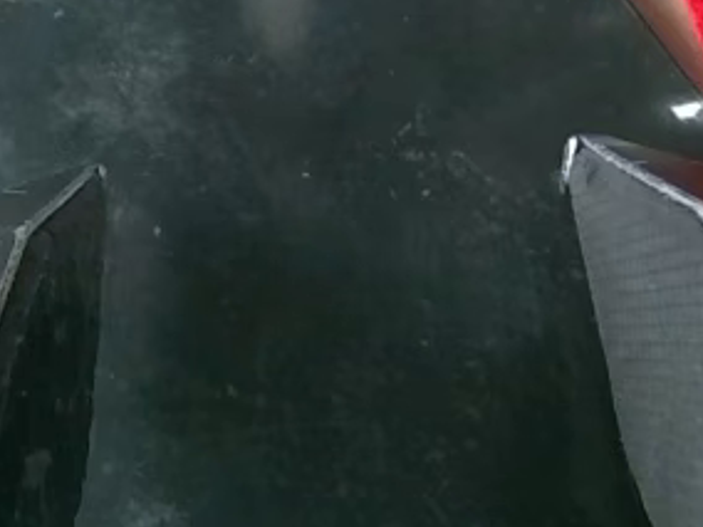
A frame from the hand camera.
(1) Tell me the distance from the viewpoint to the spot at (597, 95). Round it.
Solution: 12cm
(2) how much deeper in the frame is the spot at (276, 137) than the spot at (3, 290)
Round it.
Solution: 5cm
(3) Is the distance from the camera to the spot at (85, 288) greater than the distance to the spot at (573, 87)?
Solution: no
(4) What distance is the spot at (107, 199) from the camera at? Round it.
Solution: 11cm
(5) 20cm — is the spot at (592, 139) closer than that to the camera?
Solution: yes
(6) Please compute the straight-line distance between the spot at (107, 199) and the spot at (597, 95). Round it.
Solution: 6cm
